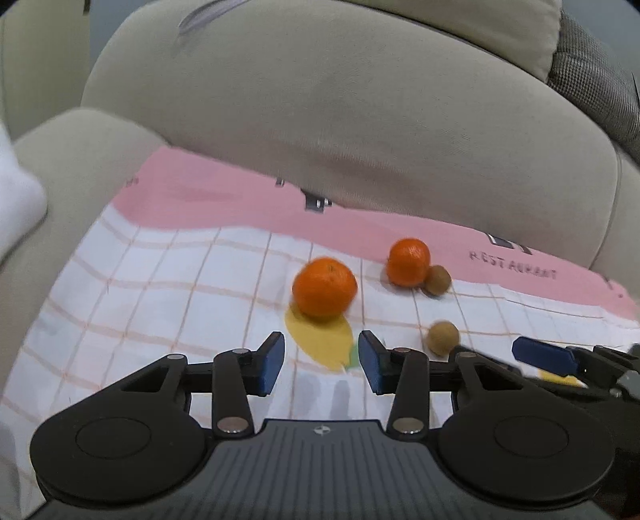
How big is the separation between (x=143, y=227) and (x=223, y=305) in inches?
5.62

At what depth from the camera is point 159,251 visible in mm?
250

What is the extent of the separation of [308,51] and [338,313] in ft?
1.051

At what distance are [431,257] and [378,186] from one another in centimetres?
12.2

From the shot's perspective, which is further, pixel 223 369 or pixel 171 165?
pixel 171 165

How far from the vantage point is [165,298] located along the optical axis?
0.212m

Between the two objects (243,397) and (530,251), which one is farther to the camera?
(530,251)

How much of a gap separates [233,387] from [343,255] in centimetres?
21.1

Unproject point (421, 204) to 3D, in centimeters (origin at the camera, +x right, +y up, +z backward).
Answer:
(13.4, 8.1, -37.7)

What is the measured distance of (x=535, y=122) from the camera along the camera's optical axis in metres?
0.323

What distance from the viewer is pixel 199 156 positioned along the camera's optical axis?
13.82 inches

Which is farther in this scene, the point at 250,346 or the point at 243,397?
the point at 250,346

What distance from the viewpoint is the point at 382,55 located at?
30.6cm

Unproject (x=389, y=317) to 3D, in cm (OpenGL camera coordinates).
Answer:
(5.6, -4.2, -23.7)

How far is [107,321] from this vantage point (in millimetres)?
195

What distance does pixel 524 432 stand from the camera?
0.048m

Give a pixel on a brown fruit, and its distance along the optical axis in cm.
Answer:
[438, 279], 25.9 cm

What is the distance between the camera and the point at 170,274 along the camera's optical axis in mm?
229
